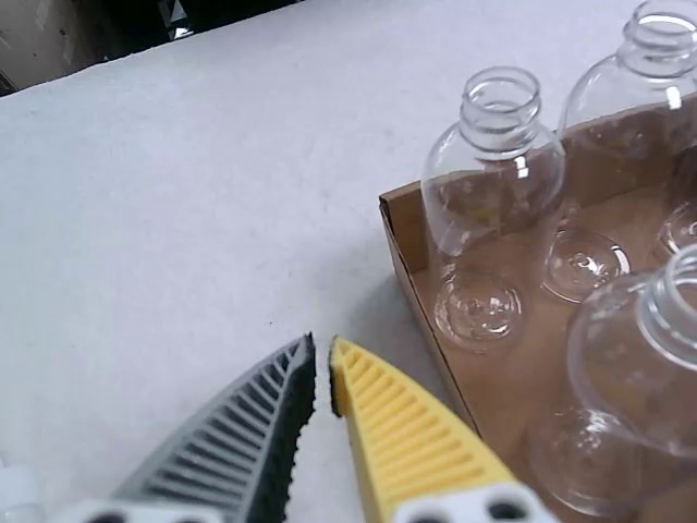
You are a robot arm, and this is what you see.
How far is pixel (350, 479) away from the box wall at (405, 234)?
approx. 4.0 inches
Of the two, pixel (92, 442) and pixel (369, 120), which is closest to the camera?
pixel (92, 442)
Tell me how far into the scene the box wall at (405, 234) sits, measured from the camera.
approx. 8.3 inches
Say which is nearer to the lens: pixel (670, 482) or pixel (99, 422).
pixel (670, 482)
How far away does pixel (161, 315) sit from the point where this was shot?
approx. 10.0 inches
